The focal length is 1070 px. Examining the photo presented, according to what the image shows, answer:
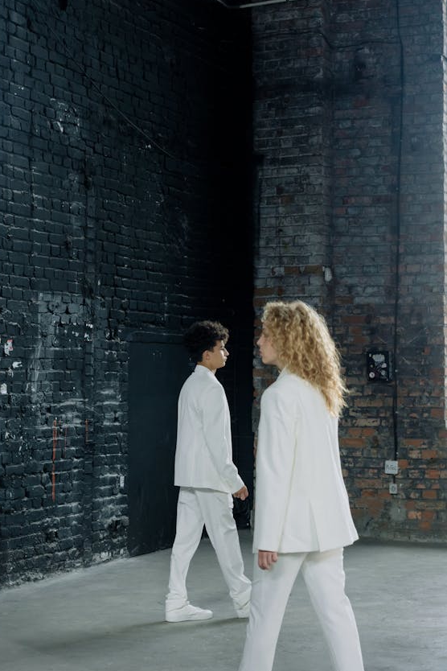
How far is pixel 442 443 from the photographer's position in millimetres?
8380

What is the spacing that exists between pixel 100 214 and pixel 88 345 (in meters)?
0.91

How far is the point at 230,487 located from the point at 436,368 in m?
3.37

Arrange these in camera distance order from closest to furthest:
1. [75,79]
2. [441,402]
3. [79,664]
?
[79,664], [75,79], [441,402]

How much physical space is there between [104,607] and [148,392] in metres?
2.18

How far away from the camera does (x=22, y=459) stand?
21.3ft

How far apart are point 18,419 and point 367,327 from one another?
10.9 feet

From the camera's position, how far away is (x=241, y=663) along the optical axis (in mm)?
3871

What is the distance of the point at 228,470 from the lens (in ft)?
18.1

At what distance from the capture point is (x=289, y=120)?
884cm

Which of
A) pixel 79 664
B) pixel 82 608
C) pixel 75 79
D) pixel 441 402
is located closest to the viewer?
pixel 79 664

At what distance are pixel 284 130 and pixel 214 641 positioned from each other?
4.89 meters

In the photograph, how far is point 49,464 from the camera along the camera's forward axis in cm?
674

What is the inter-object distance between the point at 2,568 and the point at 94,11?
3.74 metres

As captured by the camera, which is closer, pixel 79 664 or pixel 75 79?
pixel 79 664

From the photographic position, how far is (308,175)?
874 centimetres

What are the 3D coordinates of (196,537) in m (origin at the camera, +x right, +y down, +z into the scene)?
(-0.14, 1.07, 5.72)

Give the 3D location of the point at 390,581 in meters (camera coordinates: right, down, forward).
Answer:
(1.06, 1.56, 6.80)

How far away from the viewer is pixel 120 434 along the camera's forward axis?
7473 millimetres

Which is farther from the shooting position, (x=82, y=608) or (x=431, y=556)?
(x=431, y=556)

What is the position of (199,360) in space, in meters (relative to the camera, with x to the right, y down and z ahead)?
(-0.13, 0.13, 5.74)

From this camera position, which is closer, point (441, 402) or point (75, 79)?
point (75, 79)

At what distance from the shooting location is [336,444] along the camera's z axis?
156 inches
